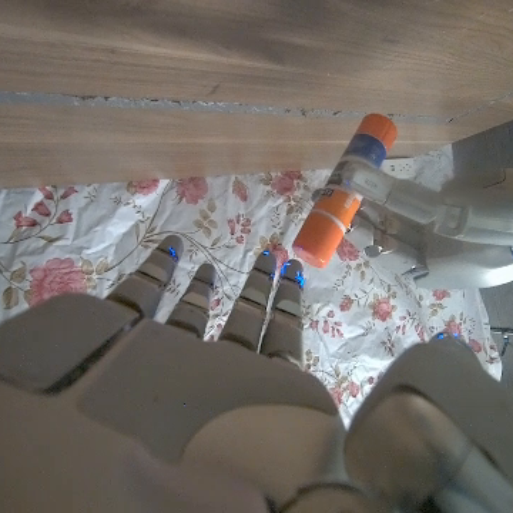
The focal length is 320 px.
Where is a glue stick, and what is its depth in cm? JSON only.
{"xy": [329, 220], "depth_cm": 20.9}
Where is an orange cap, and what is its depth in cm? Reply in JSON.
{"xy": [376, 126], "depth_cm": 21.6}
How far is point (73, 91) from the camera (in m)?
0.262
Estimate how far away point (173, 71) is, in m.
0.263
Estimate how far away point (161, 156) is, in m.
0.452
